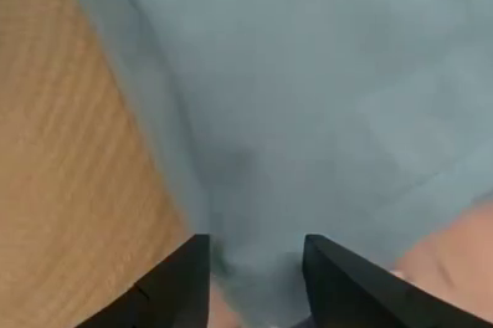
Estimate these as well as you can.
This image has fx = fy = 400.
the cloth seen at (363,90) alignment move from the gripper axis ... Right: 1.4 inches / up: 1.5 inches
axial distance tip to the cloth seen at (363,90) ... 1.5 inches
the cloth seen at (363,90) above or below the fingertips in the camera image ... Above
